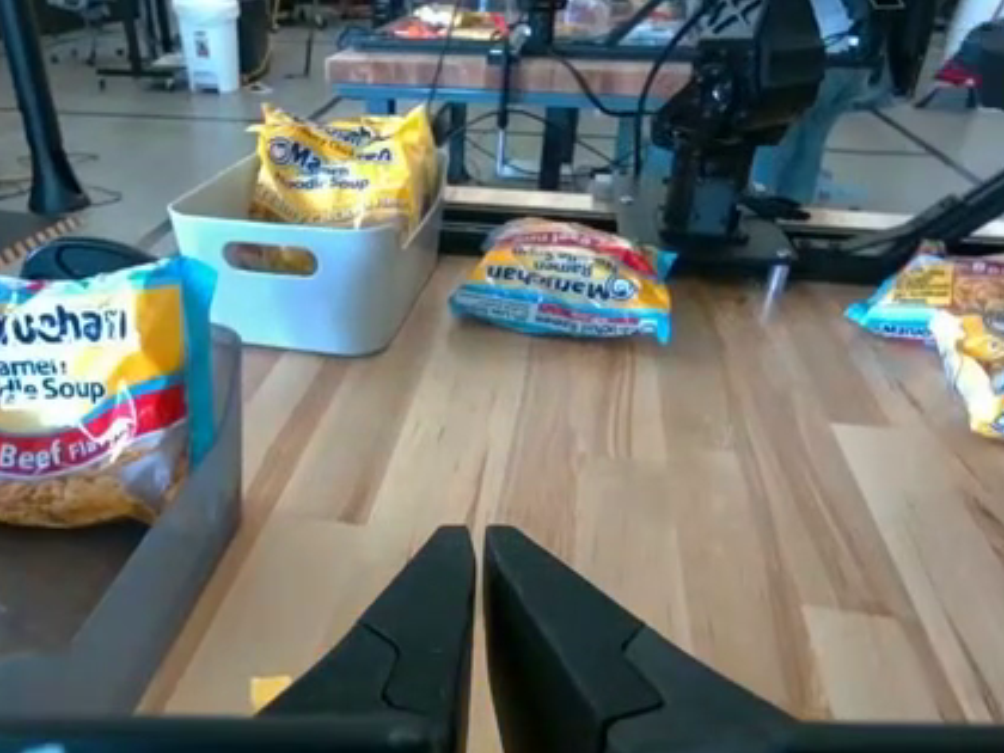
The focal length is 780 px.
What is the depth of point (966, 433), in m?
0.40
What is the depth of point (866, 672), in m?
0.28
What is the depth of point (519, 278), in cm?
49.0
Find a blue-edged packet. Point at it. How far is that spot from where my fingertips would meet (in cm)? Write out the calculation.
Where the fingertips would meet: at (485, 565), depth ≈ 11.0 cm
Blue-edged packet: at (51, 366), depth ≈ 29.7 cm
Ahead = object depth - fingertip depth = 29.7 - 11.0 = 18.7 cm
Right of the fingertips ≈ -14.9 cm
Down from the fingertips ≈ -4.3 cm
Distance = √(ahead² + right² + down²) = √(18.7² + (-14.9)² + (-4.3)²) = 24.3 cm
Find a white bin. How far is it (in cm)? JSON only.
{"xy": [331, 311], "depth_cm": 45.5}
